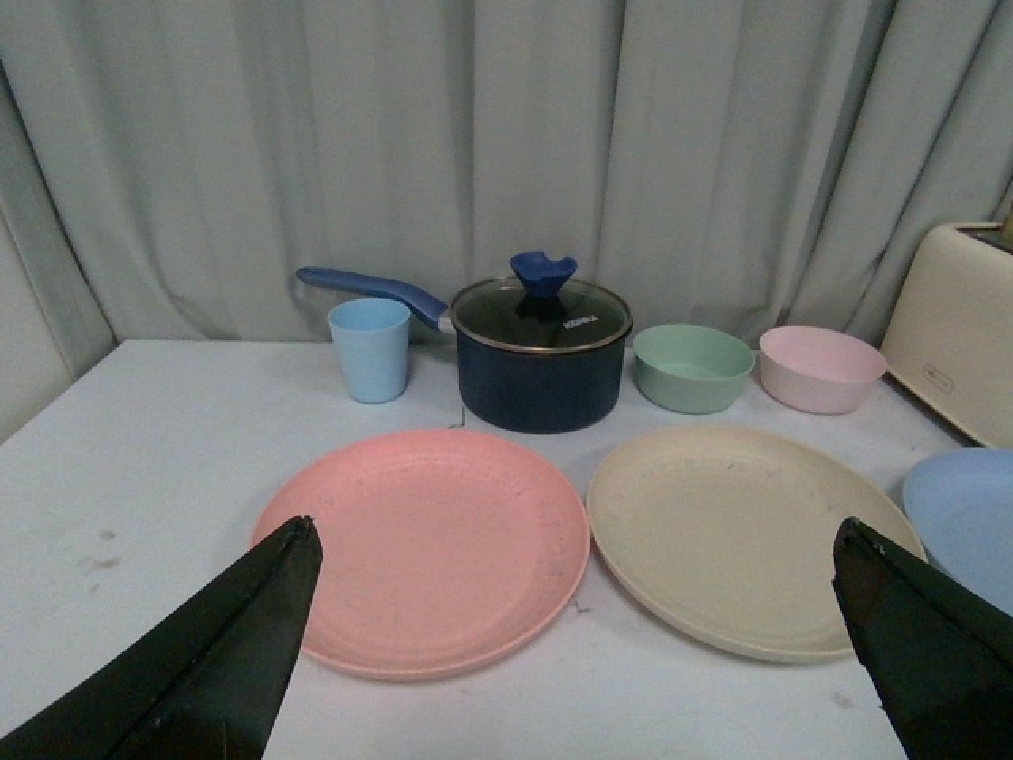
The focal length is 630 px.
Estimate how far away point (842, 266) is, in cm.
65.7
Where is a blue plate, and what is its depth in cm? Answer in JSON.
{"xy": [958, 491], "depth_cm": 50.7}
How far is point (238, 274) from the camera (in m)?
0.645
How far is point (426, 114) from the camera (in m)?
0.562
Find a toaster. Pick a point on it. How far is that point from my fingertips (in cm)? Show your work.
Where the fingertips would meet: pixel (561, 522), depth ~ 10.2 cm
Toaster: pixel (947, 341), depth ~ 59.0 cm
Ahead = object depth - fingertip depth = 59.0 - 10.2 = 48.8 cm
Right of the fingertips ~ 40.7 cm
Down from the fingertips ~ -6.7 cm
Straight-line distance = sqrt(ahead**2 + right**2 + down**2) = sqrt(48.8**2 + 40.7**2 + (-6.7)**2) = 63.9 cm
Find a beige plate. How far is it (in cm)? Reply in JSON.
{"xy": [716, 521], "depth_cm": 47.0}
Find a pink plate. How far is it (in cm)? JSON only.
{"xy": [455, 534], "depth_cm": 45.9}
